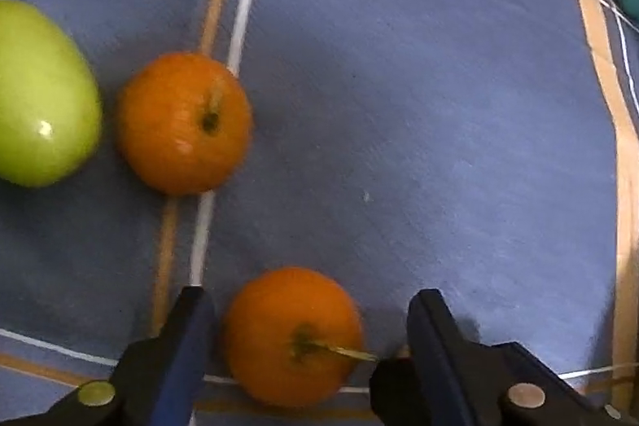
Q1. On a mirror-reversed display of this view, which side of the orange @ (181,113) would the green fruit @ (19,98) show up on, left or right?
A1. right

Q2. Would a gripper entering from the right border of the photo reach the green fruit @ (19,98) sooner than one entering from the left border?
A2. no

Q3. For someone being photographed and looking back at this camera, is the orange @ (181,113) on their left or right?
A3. right

